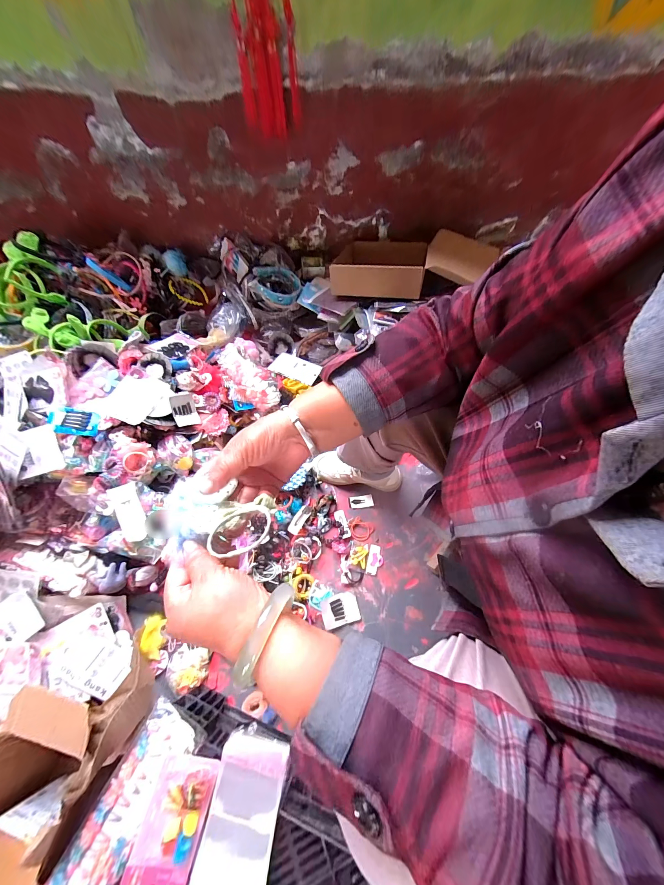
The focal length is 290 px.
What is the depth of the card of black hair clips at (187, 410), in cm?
76.6
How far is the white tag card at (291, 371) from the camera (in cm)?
88.1
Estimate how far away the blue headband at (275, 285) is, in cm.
93.8
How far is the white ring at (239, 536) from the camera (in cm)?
26.0
